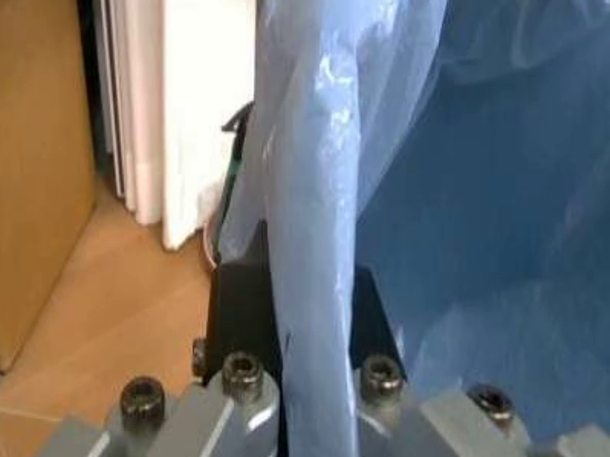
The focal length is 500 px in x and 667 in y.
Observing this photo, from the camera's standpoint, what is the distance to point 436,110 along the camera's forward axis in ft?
0.684

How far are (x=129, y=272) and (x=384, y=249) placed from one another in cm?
64.7

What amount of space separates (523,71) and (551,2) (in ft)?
0.065

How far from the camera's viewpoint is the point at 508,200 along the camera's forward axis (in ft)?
0.719

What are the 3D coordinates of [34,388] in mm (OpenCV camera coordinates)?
(-366, 163, 627)

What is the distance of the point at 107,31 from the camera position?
75.5 centimetres

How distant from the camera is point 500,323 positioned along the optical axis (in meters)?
0.236

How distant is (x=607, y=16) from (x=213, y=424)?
0.578 ft

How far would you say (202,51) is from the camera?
29.63 inches

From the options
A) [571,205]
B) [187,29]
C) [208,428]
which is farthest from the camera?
[187,29]

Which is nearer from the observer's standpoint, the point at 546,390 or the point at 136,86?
the point at 546,390

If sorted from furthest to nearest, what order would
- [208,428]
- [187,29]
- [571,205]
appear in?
1. [187,29]
2. [571,205]
3. [208,428]

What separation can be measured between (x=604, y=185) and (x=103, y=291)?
706 mm

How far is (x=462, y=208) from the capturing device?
0.733 feet

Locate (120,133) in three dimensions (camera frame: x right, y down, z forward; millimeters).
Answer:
(-319, -123, 828)

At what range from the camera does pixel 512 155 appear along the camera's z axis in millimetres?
211

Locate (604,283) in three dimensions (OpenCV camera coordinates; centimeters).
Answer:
(12.3, 1.7, 22.2)

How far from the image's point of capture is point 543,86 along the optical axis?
0.198 meters

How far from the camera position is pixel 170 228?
808 mm

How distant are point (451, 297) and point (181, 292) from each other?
1.976 feet

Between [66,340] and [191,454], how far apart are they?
70.5 centimetres

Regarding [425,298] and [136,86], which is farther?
[136,86]

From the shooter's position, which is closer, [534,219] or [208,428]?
[208,428]
